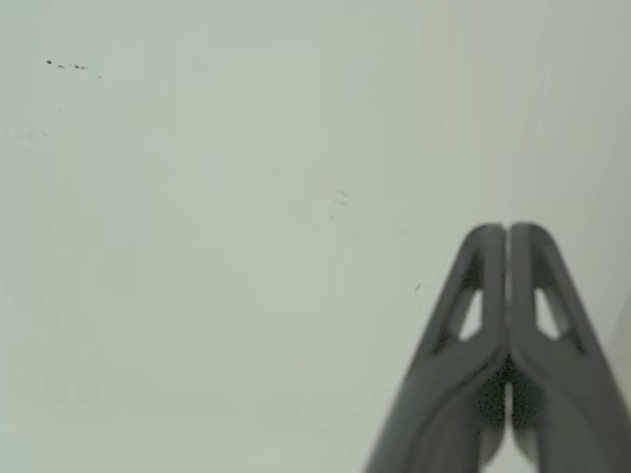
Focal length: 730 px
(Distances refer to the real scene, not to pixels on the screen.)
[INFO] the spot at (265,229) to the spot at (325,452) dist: 36.0 cm
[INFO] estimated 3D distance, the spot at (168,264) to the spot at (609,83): 49.3 cm
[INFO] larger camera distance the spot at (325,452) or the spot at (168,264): the spot at (325,452)
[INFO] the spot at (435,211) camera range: 70.5 cm
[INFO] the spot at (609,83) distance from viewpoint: 57.7 cm
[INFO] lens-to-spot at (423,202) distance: 70.2 cm
